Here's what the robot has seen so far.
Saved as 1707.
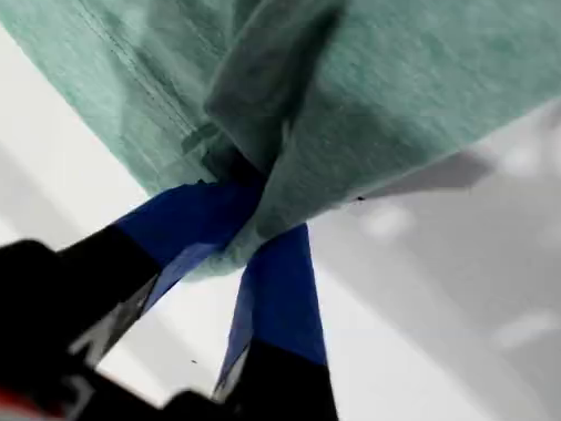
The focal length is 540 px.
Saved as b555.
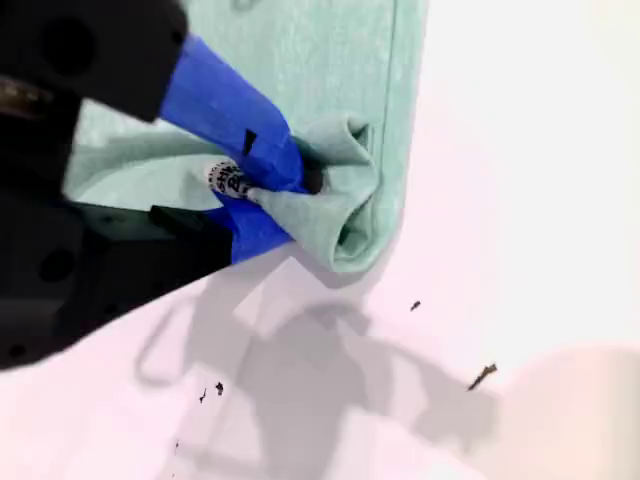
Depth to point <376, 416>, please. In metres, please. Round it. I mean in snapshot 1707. 0.19
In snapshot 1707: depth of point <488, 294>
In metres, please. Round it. 0.14
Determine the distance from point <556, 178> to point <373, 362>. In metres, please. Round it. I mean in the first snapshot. 0.08
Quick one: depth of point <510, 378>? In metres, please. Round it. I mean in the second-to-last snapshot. 0.15
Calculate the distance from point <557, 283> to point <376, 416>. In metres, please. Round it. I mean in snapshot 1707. 0.09
